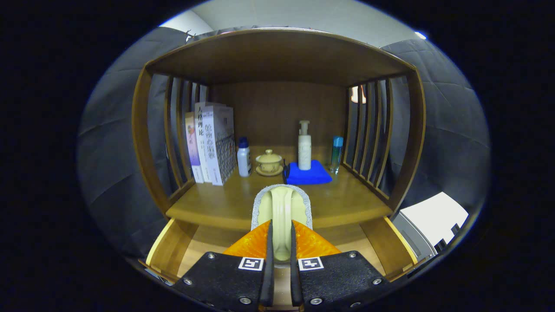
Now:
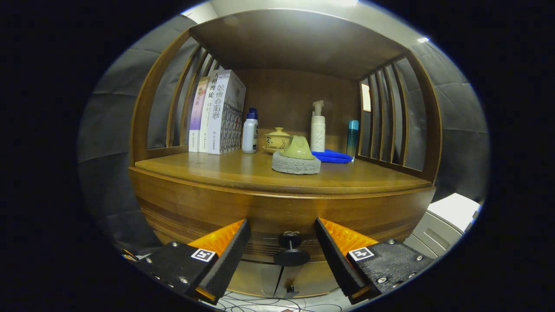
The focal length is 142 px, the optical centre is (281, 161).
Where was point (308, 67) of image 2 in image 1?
[293, 78]
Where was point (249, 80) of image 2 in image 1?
[233, 96]
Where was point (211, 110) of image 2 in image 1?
[206, 149]
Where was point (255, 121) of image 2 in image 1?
[246, 150]
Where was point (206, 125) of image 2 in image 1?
[205, 161]
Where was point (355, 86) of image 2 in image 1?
[344, 92]
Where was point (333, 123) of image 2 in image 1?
[320, 133]
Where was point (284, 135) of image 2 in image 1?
[273, 161]
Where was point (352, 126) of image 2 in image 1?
[337, 143]
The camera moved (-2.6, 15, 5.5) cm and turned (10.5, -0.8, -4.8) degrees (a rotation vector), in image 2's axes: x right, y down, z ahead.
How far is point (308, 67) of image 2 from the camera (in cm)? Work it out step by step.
In image 1: (293, 78)
Lens distortion: too large to triangulate
Depth ≈ 39.8 cm
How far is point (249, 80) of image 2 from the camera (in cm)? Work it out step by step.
In image 1: (233, 96)
Lens distortion: too large to triangulate
Depth ≈ 43.9 cm
